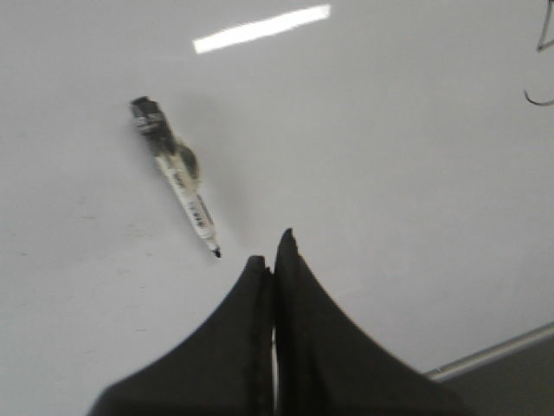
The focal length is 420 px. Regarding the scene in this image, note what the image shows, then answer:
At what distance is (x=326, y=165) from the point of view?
1.203ft

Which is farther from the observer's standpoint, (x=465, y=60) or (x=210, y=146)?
(x=465, y=60)

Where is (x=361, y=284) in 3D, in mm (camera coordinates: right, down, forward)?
(80, 91, 406)

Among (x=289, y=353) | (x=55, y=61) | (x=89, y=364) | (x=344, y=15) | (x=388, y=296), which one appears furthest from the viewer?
(x=388, y=296)

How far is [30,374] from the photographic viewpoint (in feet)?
1.177

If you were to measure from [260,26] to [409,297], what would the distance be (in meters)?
0.288

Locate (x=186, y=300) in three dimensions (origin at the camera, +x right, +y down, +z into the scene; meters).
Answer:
(-0.080, 0.097, 0.372)

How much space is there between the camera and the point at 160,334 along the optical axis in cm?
37.5

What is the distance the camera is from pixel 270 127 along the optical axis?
0.347m

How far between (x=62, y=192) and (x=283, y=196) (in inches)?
6.82

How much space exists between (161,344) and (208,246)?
9.9 cm

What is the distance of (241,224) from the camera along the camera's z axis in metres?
0.364

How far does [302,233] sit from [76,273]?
0.189 m

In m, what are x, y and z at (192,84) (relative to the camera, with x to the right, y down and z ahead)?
(-0.065, -0.079, 0.325)

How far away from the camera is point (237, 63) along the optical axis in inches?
12.91

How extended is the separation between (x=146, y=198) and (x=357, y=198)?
182 mm

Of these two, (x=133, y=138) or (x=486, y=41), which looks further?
(x=486, y=41)

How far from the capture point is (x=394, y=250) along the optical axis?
404 millimetres

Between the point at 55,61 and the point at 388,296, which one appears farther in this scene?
the point at 388,296

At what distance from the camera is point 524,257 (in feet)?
1.442

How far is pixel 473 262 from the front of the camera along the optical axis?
427 mm

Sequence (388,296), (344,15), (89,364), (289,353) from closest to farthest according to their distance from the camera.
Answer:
1. (289,353)
2. (344,15)
3. (89,364)
4. (388,296)

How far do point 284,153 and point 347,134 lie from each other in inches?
2.26
